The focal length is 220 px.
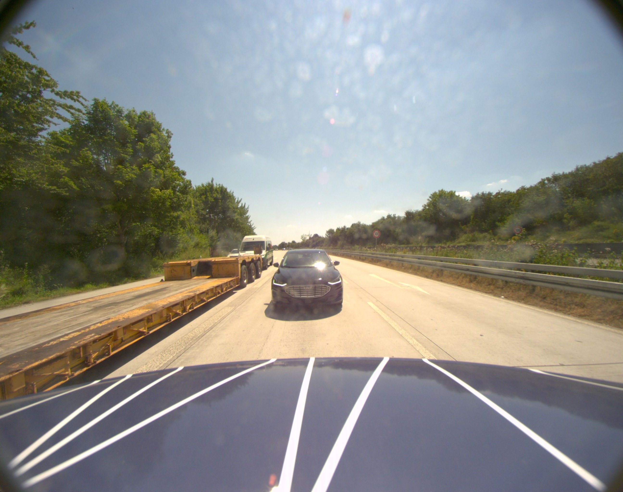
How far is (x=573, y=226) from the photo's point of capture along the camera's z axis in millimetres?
18750

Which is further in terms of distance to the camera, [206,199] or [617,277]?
[206,199]

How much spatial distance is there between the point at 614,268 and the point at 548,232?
69.3 ft

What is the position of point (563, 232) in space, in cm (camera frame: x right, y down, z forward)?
(2184, -142, 1902)

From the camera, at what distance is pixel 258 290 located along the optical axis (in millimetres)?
8593

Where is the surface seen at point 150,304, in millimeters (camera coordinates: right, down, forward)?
(-3525, 1232, 4766)

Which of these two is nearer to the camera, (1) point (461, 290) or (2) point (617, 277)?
(2) point (617, 277)

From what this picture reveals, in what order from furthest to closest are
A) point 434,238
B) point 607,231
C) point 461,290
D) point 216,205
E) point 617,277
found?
point 434,238, point 216,205, point 607,231, point 461,290, point 617,277

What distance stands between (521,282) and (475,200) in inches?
1190

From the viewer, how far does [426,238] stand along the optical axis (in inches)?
1525

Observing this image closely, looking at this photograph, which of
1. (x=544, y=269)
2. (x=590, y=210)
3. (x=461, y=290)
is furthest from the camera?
(x=590, y=210)

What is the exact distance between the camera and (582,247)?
16178 mm

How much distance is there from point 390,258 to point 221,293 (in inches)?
468

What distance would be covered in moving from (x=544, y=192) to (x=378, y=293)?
26.3 meters

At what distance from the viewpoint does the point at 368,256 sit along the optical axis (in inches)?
785

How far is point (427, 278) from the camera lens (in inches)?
389

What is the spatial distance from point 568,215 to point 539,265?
23026 millimetres

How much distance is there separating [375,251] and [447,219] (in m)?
22.1

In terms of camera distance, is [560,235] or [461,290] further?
[560,235]

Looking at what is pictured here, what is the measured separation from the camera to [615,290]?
490 centimetres

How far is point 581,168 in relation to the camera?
1964 cm

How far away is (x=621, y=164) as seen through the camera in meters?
16.9

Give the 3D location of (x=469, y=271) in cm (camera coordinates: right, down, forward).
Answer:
(556, 81, 774)
